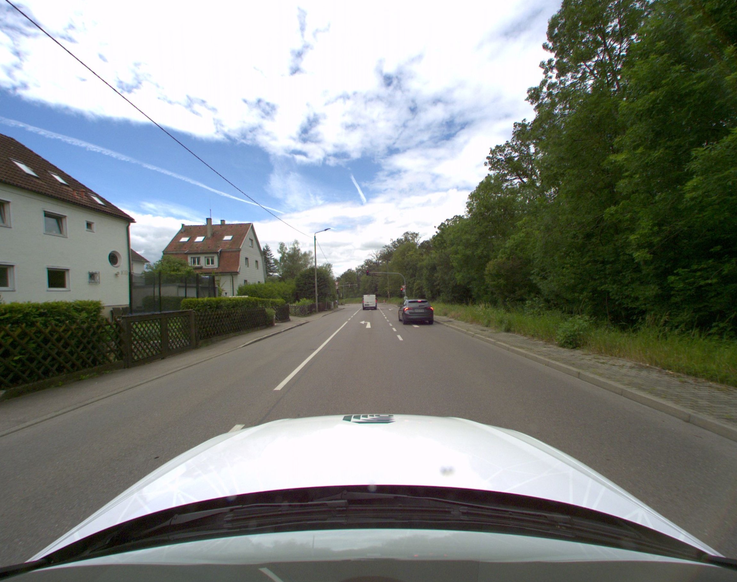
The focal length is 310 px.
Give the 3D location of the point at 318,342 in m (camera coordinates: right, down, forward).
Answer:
(-1.80, 1.84, 11.09)

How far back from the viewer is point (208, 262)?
128ft

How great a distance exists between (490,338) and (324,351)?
5.50 metres

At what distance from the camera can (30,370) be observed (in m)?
5.46

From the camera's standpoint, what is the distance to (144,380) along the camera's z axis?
628cm

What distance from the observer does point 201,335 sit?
11.1 meters

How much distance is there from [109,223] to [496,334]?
2316cm

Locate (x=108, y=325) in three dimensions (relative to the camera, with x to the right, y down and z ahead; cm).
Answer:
(-610, 80, 714)

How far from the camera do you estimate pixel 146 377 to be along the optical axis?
650 cm

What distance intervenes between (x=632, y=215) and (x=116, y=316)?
13687 millimetres

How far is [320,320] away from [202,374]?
59.1 feet

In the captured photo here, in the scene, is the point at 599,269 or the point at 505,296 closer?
the point at 599,269

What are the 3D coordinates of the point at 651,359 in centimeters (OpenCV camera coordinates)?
(560, 135, 619)

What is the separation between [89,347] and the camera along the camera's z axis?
697cm

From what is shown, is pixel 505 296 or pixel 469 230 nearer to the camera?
pixel 505 296

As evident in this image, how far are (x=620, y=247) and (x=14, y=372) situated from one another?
1663 centimetres

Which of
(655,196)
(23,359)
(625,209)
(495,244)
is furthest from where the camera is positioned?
(495,244)

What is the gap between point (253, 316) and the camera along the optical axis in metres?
16.2

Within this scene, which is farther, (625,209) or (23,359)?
(625,209)

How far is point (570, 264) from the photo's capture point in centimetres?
1372

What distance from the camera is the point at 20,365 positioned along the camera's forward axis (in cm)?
531

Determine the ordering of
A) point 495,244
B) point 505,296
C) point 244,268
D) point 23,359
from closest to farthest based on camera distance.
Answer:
point 23,359 → point 505,296 → point 495,244 → point 244,268

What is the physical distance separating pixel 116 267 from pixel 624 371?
2521 centimetres
